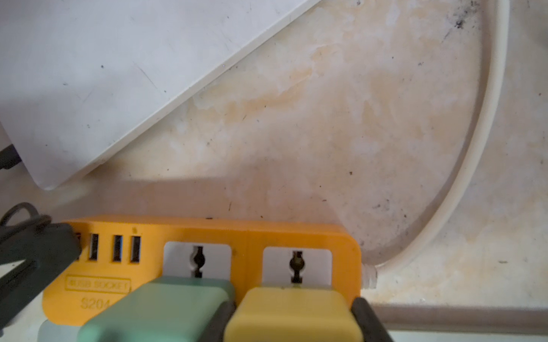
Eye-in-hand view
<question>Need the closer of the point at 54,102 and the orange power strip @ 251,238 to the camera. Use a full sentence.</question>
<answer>Of the point at 54,102 and the orange power strip @ 251,238, the one in front from the camera's view is the orange power strip @ 251,238.</answer>
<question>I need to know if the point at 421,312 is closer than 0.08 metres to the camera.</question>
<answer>no</answer>
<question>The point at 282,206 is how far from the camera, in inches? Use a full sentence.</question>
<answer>From the lens, the point at 282,206 is about 6.2 inches away.</answer>
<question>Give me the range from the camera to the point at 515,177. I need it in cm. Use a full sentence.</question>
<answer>The range from the camera to the point at 515,177 is 14.6 centimetres.</answer>
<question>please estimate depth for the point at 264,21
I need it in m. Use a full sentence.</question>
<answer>In camera coordinates, the point at 264,21 has a depth of 0.152 metres.</answer>
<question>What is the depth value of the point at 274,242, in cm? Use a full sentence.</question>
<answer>Looking through the camera, the point at 274,242 is about 12.7 centimetres away.</answer>
